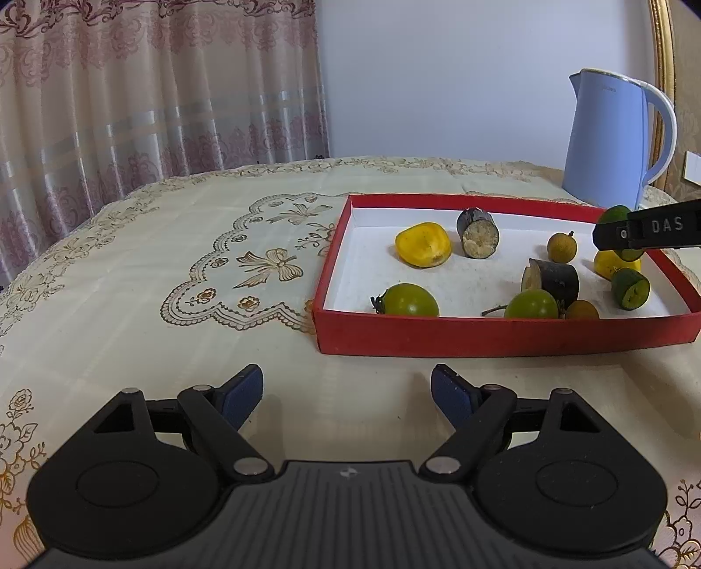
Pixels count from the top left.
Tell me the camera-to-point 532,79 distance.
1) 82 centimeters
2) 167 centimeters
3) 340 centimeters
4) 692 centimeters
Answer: 1) 82 centimeters
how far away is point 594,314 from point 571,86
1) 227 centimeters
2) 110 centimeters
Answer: 2) 110 centimeters
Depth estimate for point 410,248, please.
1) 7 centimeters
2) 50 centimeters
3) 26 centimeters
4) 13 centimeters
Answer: 3) 26 centimeters
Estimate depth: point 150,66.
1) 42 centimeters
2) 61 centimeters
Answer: 2) 61 centimeters
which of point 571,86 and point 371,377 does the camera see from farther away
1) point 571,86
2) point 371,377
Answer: 1) point 571,86
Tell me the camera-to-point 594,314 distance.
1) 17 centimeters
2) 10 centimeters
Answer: 1) 17 centimeters
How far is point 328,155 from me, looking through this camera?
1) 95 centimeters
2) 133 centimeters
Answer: 2) 133 centimeters
